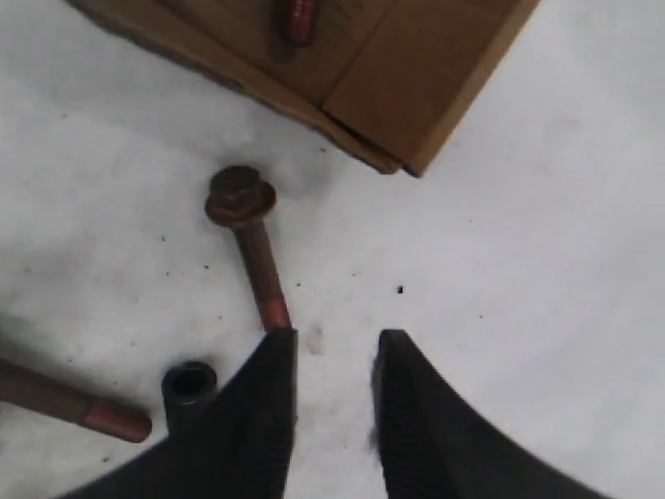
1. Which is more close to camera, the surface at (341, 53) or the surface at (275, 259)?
Between the surface at (341, 53) and the surface at (275, 259), the one closer to the camera is the surface at (341, 53).
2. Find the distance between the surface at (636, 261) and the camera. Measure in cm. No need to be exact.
Looking through the camera, the surface at (636, 261) is about 31 centimetres away.
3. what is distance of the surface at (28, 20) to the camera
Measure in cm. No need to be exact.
The camera's distance to the surface at (28, 20) comes out to 11 centimetres.
